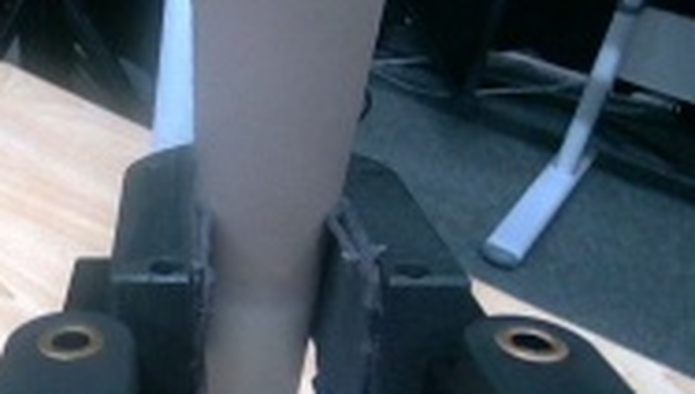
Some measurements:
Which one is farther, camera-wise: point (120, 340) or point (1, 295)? Point (1, 295) is the farther one.
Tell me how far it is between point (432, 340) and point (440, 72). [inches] They're about 77.0 inches apart.
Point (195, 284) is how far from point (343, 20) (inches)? Around 1.1 inches, point to point.
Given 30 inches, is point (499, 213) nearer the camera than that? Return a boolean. False
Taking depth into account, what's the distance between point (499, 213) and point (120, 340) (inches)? About 63.4 inches, straight-line.
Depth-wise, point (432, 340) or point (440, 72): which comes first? Should be point (432, 340).
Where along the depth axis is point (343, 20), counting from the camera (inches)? Maybe 2.9 inches.
